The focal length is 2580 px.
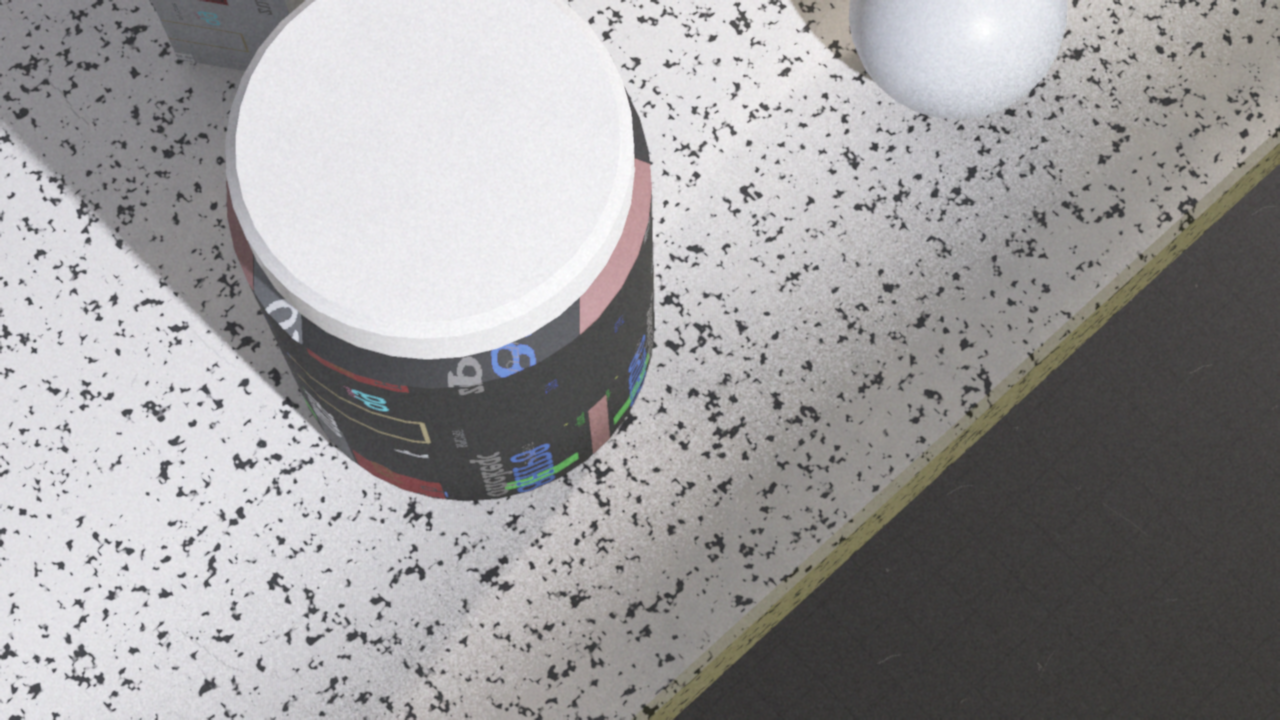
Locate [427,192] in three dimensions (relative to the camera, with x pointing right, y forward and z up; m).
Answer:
(-0.034, 0.413, 0.027)

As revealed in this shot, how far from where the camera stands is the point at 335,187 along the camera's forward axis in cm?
41.3

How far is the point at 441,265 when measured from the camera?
1.342 feet

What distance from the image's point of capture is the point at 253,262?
429 mm

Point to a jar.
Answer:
[448, 235]

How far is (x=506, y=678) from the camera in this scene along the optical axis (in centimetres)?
49.2

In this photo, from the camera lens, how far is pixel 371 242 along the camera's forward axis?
0.41 meters

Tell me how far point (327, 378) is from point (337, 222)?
0.122 feet

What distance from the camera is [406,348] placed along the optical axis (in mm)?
414

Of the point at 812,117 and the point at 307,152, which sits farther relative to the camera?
the point at 812,117

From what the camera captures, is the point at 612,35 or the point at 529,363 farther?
the point at 612,35

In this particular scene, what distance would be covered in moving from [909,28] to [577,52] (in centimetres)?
9.6

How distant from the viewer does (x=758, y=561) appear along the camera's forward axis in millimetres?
499

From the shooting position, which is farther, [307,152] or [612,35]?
[612,35]

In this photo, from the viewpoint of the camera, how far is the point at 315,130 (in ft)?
1.36

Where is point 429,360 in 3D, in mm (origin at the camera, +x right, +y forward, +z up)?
(-34, 422, 0)

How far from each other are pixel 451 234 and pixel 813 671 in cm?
75.4

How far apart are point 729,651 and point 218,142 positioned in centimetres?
14.6
